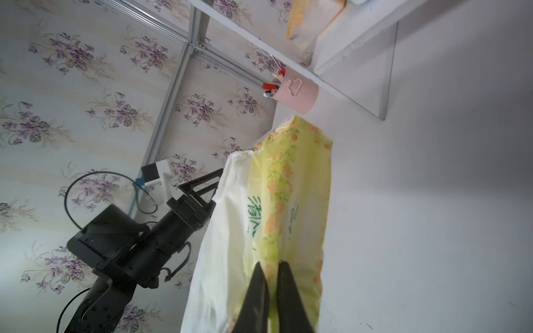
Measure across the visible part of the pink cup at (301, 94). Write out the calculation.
Physical size ≈ 11.6 cm
Edges: (281, 83), (315, 102)
Size in pixels = √((315 - 281)² + (102 - 83)²) = 39 px
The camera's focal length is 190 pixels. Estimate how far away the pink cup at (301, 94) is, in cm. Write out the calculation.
Depth = focal length · physical size / size in pixels = 190 · 11.6 / 39 = 56.5 cm
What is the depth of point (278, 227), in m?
0.088
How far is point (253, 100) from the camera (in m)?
0.825
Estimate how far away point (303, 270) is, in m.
0.090
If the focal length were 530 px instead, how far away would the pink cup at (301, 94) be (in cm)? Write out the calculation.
Depth = focal length · physical size / size in pixels = 530 · 11.6 / 39 = 157.6 cm
